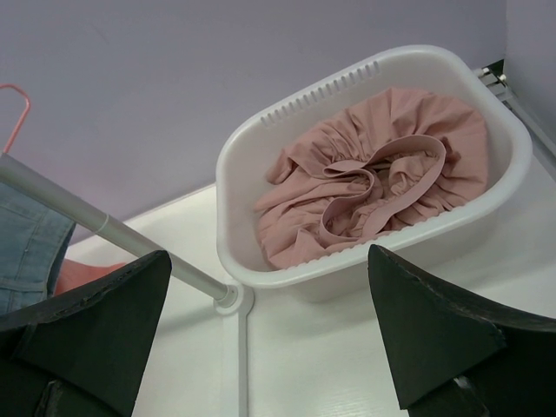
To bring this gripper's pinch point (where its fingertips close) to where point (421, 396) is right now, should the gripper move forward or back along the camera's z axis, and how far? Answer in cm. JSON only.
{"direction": "back", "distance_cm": 5.6}

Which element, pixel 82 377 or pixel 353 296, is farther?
pixel 353 296

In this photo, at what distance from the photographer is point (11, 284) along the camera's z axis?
0.476 metres

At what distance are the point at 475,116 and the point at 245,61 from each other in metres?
0.330

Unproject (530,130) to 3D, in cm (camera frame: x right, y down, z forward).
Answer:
(35.6, -11.4, 48.2)

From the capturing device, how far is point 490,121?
13.78 inches

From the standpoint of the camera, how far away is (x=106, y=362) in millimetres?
95

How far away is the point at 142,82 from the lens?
21.12 inches

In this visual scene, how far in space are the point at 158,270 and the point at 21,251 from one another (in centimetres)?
49.1

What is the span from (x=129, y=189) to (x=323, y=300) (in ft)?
1.588

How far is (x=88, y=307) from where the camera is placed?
8.6cm

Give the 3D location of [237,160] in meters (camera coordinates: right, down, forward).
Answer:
(-0.062, -0.075, 0.508)

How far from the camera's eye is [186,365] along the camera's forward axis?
1.662ft

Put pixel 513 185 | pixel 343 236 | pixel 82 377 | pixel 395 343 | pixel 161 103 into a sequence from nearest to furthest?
pixel 82 377 < pixel 395 343 < pixel 513 185 < pixel 343 236 < pixel 161 103

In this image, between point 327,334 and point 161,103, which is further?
point 161,103

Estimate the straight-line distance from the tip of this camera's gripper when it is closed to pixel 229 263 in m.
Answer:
0.242

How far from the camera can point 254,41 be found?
497 mm

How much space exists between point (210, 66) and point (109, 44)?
144mm

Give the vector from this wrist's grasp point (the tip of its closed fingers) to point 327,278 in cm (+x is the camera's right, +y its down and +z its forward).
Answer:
(5.8, 5.5, 22.8)

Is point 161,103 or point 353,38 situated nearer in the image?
point 353,38

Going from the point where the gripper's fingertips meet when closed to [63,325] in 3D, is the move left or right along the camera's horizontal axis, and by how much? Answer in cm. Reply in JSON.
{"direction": "left", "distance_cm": 4.4}

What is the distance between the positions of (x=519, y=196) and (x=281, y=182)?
0.322m

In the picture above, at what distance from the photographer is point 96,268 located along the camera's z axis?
0.657 meters

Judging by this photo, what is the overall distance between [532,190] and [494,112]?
14.8cm

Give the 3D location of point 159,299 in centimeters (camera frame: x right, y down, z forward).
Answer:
(-4.8, 3.5, 13.6)

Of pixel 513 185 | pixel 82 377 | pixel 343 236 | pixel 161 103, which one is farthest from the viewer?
pixel 161 103

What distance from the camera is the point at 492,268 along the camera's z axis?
1.295 ft
